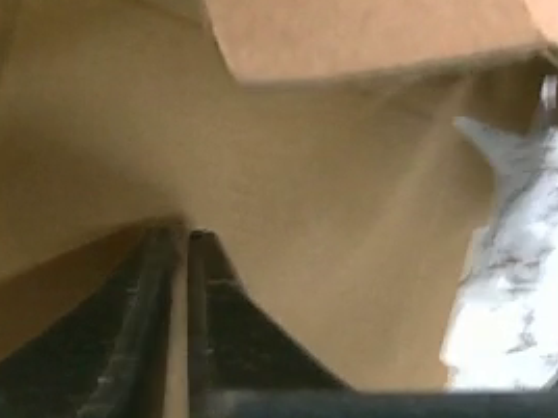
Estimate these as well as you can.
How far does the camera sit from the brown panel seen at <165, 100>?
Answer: About 14.8 centimeters from the camera.
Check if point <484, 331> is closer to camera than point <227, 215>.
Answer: no
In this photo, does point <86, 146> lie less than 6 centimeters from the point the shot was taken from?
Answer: no
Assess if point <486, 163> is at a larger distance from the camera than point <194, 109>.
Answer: yes
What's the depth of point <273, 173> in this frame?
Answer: 17.0 centimeters from the camera.
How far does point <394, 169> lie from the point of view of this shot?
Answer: Maybe 19.5 centimeters.
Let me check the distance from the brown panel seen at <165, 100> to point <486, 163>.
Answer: It comes to 10.8 centimeters.
